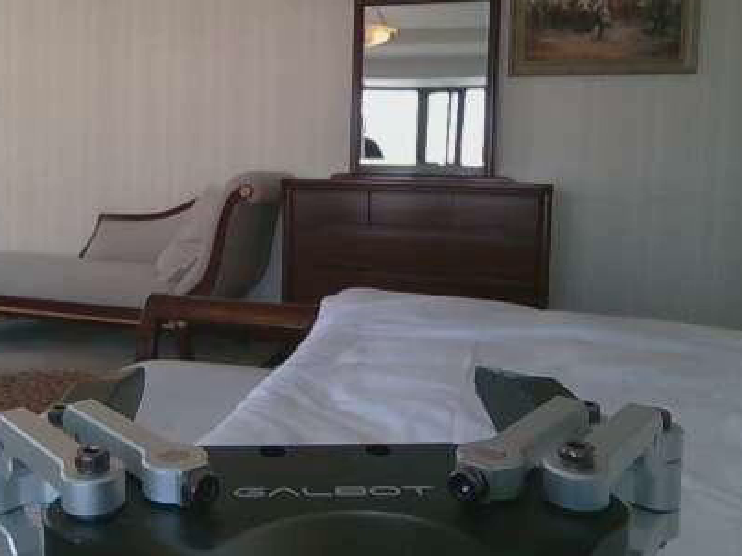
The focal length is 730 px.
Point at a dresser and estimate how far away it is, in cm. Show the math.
Position in the image: (472, 238)
Edge pixels: (284, 239), (549, 243)
Size in the image = sqrt((549 - 284)^2 + (243 - 239)^2) = 265 px
Physical size ≈ 113.9 cm
Distance from the camera = focal length * physical size / size in the image = 730 * 113.9 / 265 = 313.8 cm
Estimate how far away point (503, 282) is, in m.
3.057
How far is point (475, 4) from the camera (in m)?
3.436
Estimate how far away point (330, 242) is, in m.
3.264
